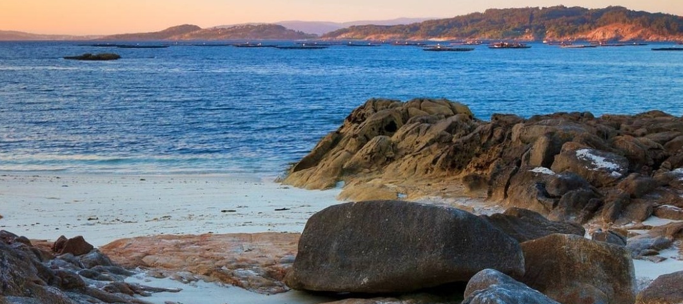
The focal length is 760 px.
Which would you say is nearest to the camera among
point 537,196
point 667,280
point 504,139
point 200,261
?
point 667,280

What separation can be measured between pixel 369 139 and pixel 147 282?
13.6m

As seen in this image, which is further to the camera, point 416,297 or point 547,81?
point 547,81

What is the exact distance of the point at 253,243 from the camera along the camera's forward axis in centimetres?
1162

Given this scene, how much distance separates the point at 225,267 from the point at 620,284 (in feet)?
16.0

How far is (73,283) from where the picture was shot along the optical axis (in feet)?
25.7

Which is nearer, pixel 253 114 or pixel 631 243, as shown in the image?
pixel 631 243

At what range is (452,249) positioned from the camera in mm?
8420

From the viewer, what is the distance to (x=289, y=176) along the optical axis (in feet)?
70.6

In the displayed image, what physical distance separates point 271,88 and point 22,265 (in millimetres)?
58588

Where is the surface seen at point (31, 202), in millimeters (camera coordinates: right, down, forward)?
(-6684, 1095, 16607)

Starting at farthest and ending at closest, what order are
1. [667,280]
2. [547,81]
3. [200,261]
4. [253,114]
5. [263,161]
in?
[547,81]
[253,114]
[263,161]
[200,261]
[667,280]

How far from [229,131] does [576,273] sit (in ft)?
89.6

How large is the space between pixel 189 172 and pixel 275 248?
1297cm

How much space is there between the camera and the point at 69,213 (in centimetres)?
1540

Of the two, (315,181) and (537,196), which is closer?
(537,196)

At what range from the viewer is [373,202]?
8.97 m

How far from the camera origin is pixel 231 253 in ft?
35.4

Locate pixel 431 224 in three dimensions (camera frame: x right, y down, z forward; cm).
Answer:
(101, 81, 853)

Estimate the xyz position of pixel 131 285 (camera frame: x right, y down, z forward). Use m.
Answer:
(-2.37, 1.50, 8.67)

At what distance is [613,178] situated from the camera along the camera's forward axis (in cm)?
1489

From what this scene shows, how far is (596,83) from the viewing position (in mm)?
70874

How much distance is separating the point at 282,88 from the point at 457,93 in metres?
14.8
